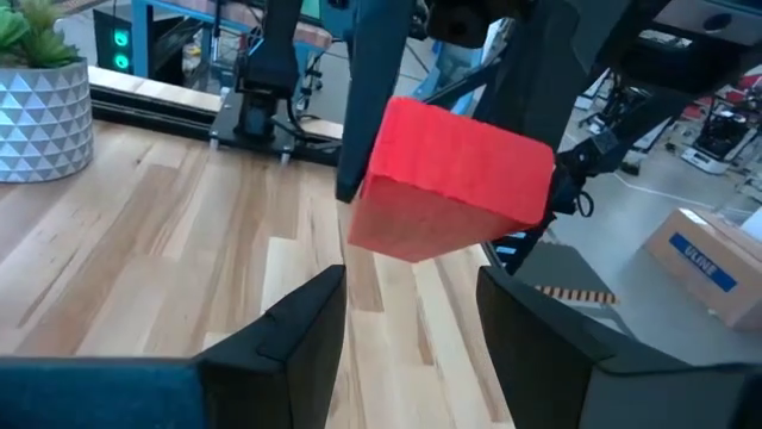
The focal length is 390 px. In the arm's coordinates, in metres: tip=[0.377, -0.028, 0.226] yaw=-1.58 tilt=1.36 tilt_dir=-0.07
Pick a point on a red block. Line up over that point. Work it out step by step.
Red block: at (454, 192)
Going straight down, the gripper lands at: (419, 285)
Offset right in the picture ≈ -0.011 m (measured in the arm's xy plane; from this camera angle, the point appears right of the landing spot)
Offset up in the picture ≈ -0.026 m (measured in the arm's xy plane; from this camera angle, the point appears above the landing spot)
Picture right, in the arm's axes = (cos(yaw), sin(yaw)) = (cos(-1.58), sin(-1.58)) = (-0.009, -1.000)
Picture up, in the arm's axes = (-sin(yaw), cos(yaw)) = (1.000, -0.009)
Move = offset right × picture right + offset up × picture up = -0.011 × (-0.009, -1.000) + (-0.026) × (1.000, -0.009) = (-0.026, 0.011) m
Goal = tip + move = (0.377, -0.028) + (-0.026, 0.011) = (0.351, -0.017) m
Length of the move = √((-0.026)² + 0.011²) = 0.028 m
Already lined up (within 0.02 m)? 0.028 ≥ 0.02, so no
